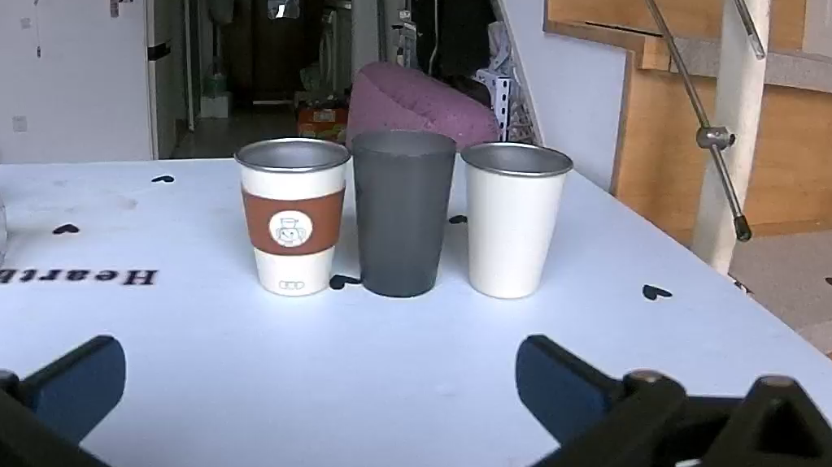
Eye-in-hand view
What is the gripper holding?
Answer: Nothing, it's open and empty.
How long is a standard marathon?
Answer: A standard marathon is about 42.2 kilometres long.
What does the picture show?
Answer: An open gripper faces a row of three cups on a white table with black heart marks, with a room and a pink beanbag-like seat behind.
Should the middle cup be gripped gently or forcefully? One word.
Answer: Gently
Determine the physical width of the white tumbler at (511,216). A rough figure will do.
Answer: ~63 millimeters
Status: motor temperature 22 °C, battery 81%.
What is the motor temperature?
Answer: 22 °C
